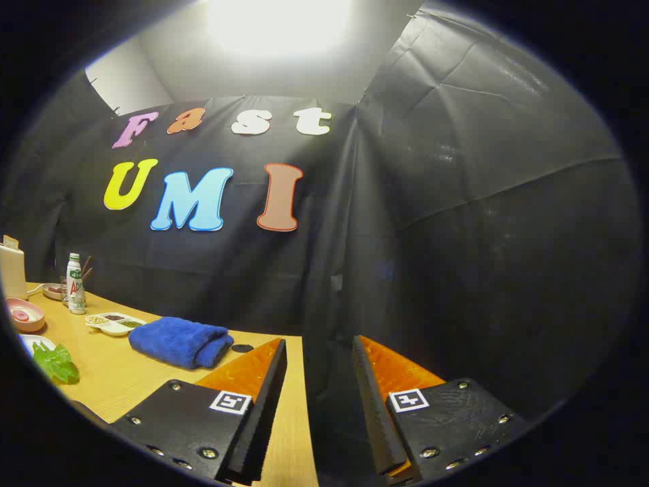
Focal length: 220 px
From the viewpoint of this photo, the point at (311, 333) is 69.5 cm away.
From the viewpoint of this photo, the point at (272, 286) is 69.1 cm away.
From the viewpoint of this photo, the point at (259, 316) is 66.4 cm away.
From the viewpoint of this photo, the point at (267, 210) is 72.5 cm away.
From the viewpoint of this photo, the point at (355, 111) is 77.5 cm away.
